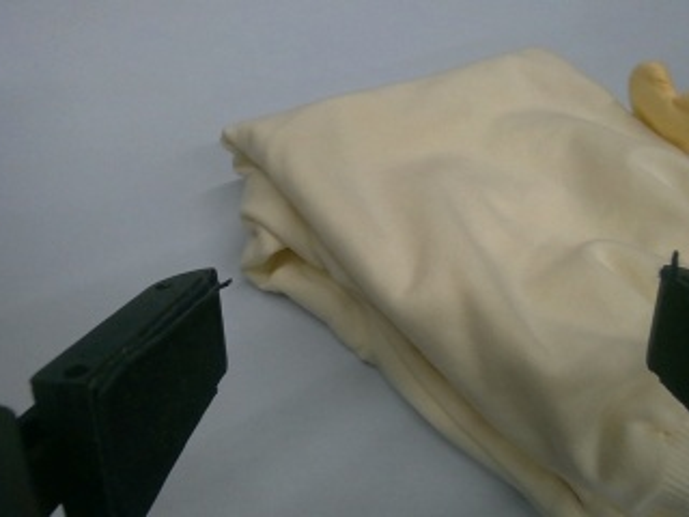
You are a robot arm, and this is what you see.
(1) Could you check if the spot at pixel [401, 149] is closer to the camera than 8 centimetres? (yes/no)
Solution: No
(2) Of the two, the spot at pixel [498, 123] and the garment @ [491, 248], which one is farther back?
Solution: The spot at pixel [498, 123].
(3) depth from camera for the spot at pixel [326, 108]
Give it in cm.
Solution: Around 17.7 centimetres.
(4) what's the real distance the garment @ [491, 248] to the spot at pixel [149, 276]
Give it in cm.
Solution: I'd say 11.8 centimetres.
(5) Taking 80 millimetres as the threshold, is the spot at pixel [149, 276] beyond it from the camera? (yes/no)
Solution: Yes
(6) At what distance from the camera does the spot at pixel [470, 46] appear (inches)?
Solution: Around 10.2 inches.
